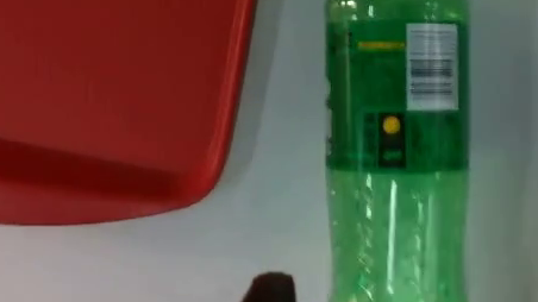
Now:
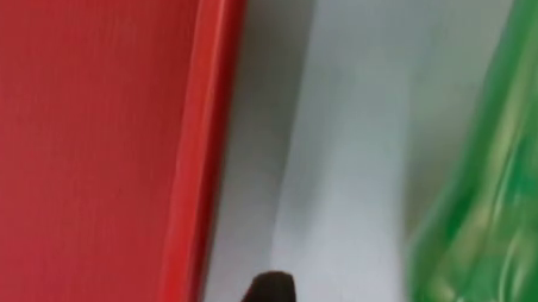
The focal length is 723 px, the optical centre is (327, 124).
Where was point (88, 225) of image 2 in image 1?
[197, 25]
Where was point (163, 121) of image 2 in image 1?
out of view
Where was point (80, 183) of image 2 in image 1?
[194, 6]
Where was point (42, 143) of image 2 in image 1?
out of view
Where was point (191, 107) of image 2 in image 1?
out of view
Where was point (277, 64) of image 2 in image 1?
out of view
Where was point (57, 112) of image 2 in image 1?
out of view
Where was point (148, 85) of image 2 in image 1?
out of view
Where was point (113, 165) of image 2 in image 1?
out of view
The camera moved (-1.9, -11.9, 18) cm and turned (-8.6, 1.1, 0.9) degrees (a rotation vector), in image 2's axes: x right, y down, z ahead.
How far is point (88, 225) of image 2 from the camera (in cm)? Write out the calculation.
In image 1: (197, 25)
Lens distortion: small
Corrected for the turn = (197, 25) rotated by (8.6, -1.1, -0.9) degrees = (176, -87)
Disparity in y = -87 - 225 = -312 px
Pixels from centre = -87 - 124 = -211 px
Depth = (focal length × move down - pixels from centre × move ahead) / disparity = (723 × (-11.9) - (-211) × 18) / (-312) = (-8603.7 - (-3798)) / (-312) = -4805.7 / (-312) = 15.4 cm
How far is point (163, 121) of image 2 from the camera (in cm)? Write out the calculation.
In image 1: out of view, so can't triangulate
Depth by eye ≈ 15.0 cm
